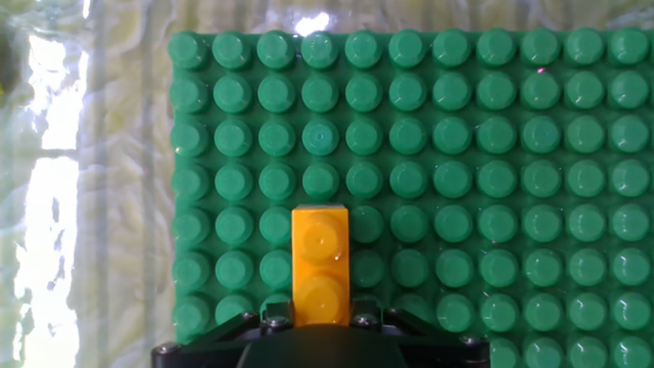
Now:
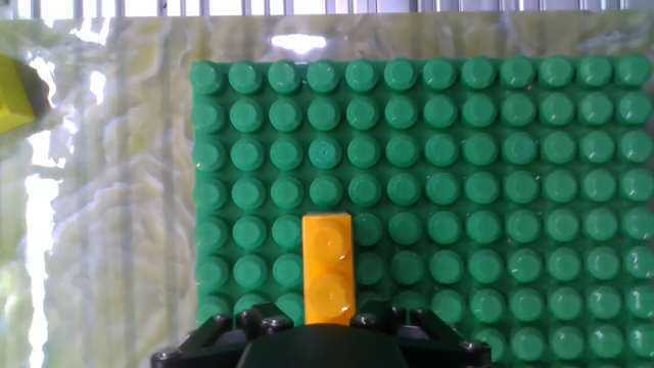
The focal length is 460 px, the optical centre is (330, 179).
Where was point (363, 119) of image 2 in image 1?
[364, 99]
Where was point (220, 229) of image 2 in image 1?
[201, 222]
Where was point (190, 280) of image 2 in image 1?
[168, 276]
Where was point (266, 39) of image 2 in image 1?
[260, 7]
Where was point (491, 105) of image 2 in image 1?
[509, 85]
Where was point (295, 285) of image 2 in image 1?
[284, 286]
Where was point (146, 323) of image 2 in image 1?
[123, 319]
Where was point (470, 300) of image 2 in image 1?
[480, 305]
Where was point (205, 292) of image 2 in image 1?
[184, 292]
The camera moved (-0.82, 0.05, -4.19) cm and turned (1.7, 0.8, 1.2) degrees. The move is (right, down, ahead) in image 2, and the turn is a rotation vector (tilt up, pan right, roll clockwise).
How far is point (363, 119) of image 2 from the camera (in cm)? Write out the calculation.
In image 1: (364, 99)
Lens distortion: small
With the camera's turn undone = (364, 99) rotated by (-1.7, -0.8, -1.2) degrees = (356, 112)
Shift in x = 356 - 363 = -7 px, too small to triangulate
Estimated depth ≈ 37.3 cm
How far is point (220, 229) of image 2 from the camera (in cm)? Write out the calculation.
In image 1: (201, 222)
Lens distortion: small
With the camera's turn undone = (201, 222) rotated by (-1.7, -0.8, -1.2) degrees = (195, 239)
Shift in x = 195 - 220 = -25 px
Pixels from centre = 195 - 330 = -135 px
Depth = (focal length · move right - pixels from centre · move ahead) / shift = (460 · (-0.82) - (-135) · (-4.19)) / (-25) = (-377.2 - 565.65) / (-25) = -942.85 / (-25) = 37.7 cm
